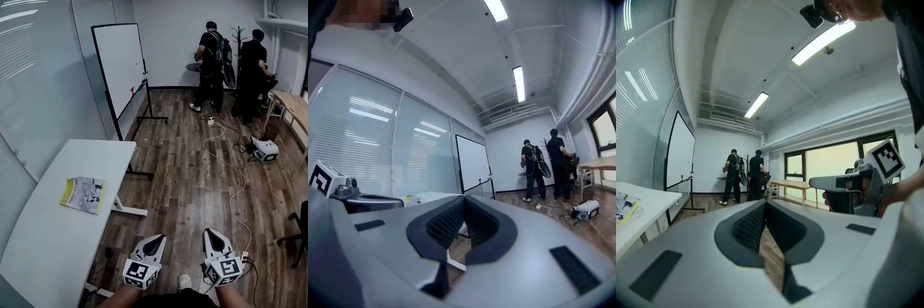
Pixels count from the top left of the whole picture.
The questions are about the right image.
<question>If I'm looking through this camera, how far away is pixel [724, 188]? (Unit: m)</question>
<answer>3.151</answer>
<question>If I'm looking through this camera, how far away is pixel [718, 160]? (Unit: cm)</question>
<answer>320.1</answer>
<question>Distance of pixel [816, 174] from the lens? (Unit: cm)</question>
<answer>269.4</answer>
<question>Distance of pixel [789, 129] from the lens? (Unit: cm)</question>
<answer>315.8</answer>
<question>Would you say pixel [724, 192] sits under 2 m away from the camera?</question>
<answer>No</answer>
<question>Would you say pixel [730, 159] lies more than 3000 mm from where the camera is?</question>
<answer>No</answer>
